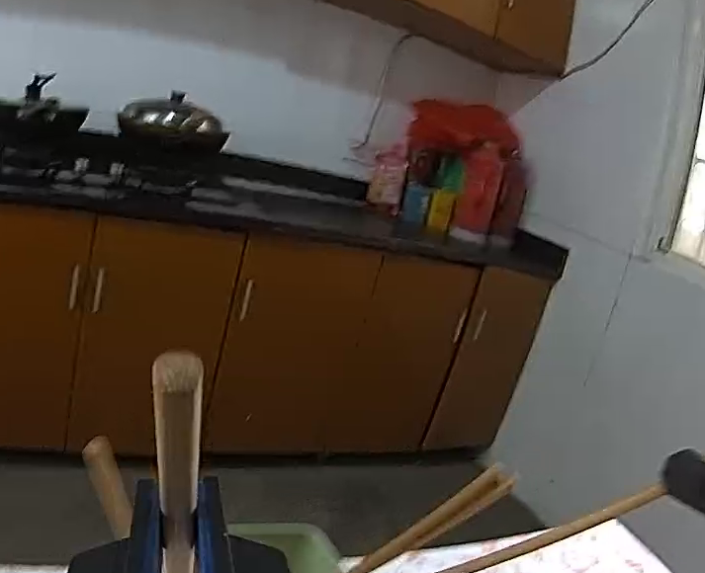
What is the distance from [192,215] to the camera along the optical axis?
1.418 m

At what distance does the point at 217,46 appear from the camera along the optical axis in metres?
1.853

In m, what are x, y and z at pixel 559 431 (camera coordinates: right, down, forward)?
(0.748, 0.476, 2.026)

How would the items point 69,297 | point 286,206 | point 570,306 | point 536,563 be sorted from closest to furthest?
1. point 536,563
2. point 69,297
3. point 286,206
4. point 570,306

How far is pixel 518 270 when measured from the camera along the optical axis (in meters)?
2.009

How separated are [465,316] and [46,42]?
1554 millimetres

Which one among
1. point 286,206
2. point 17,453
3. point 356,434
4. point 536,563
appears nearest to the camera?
point 536,563

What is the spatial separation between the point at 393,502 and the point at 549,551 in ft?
3.923

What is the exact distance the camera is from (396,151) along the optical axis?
7.283 ft

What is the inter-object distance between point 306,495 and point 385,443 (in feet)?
1.185

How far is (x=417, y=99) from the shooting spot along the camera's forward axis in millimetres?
2276

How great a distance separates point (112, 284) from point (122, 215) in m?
0.170

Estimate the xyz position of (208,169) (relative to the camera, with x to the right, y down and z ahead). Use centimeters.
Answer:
(-46.4, -39.2, 195.9)

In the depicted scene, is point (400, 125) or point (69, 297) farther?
point (400, 125)

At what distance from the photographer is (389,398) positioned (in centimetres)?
191.9

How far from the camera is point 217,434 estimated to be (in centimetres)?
166.5

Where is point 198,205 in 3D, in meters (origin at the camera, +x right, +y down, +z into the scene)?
(-0.374, -0.202, 1.464)

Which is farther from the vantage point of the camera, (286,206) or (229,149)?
(229,149)

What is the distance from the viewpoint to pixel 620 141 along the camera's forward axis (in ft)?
6.294

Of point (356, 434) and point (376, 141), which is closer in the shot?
point (356, 434)

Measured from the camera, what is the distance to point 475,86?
94.05 inches

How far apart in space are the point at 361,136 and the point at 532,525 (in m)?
1.502

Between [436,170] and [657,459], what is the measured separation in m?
1.266
